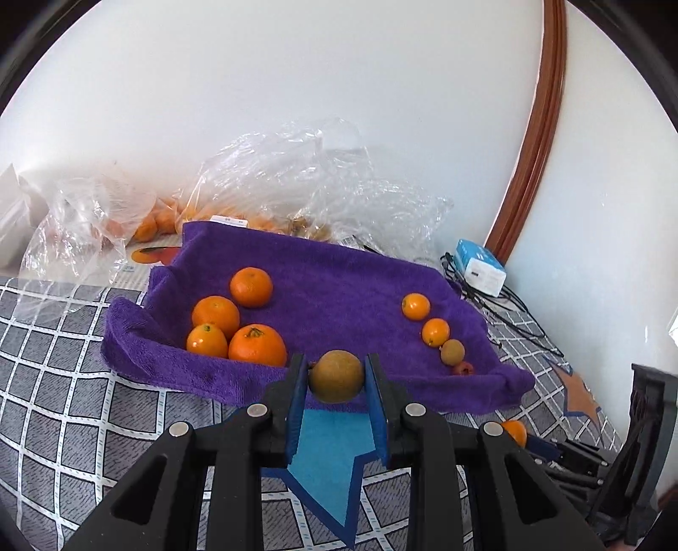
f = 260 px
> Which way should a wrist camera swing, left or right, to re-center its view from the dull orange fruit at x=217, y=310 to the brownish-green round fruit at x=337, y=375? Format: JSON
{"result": "right"}
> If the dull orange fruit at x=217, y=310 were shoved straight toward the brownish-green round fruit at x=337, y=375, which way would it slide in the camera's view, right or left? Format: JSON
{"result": "right"}
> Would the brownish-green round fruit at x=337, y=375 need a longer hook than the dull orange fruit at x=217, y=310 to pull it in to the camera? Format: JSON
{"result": "no"}
